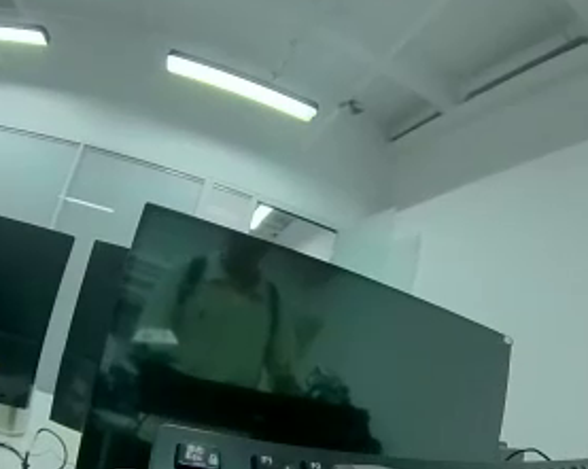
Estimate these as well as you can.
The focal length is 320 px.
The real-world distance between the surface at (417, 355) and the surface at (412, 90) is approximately 3.08 metres.
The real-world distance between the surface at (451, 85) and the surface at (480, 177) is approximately 1.05 metres.
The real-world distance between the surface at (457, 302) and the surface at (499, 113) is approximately 1.61 metres.
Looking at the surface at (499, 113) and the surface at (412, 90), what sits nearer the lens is the surface at (499, 113).
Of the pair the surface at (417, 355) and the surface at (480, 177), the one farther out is the surface at (480, 177).
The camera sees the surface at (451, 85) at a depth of 2.93 metres.
